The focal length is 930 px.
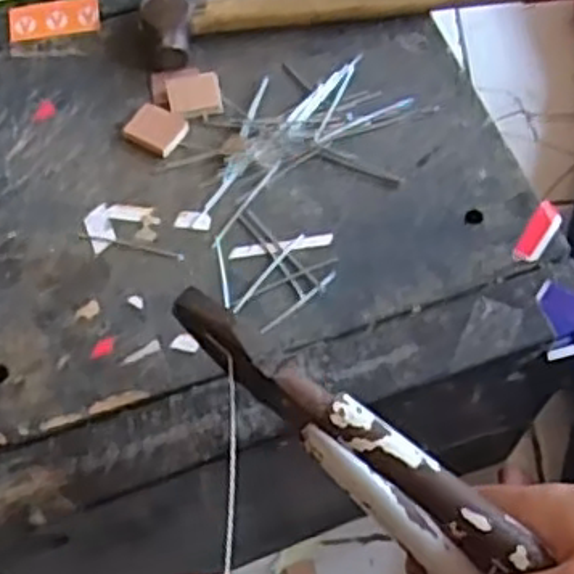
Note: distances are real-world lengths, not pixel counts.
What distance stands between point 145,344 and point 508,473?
0.237 meters

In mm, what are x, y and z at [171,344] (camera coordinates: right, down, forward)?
(-49, 24, 392)

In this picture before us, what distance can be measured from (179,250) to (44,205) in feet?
0.222

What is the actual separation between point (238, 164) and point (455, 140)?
0.101 meters

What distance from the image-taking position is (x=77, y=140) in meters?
0.443

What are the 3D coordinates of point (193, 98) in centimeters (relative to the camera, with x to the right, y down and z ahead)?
(-4.4, -8.9, 44.5)

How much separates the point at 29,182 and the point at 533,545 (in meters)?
0.271

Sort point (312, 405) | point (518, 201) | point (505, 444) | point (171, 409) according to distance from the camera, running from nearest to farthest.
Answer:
point (312, 405), point (171, 409), point (518, 201), point (505, 444)

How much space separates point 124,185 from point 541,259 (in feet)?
0.619

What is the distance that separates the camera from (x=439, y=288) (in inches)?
15.84

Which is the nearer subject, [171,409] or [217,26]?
[171,409]

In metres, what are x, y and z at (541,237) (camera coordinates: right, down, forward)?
(0.110, -0.022, 0.408)

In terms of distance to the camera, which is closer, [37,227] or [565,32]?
[37,227]

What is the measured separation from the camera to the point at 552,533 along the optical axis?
0.309 meters

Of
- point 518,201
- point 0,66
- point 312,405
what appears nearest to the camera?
point 312,405

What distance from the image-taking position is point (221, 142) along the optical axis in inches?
17.17

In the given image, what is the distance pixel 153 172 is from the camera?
0.431 m

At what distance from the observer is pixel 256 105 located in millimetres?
445

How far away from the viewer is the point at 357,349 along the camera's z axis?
387mm

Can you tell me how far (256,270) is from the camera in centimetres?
40.7

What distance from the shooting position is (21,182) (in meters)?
0.432

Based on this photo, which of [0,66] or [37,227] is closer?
[37,227]

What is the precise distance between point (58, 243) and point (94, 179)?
0.121ft
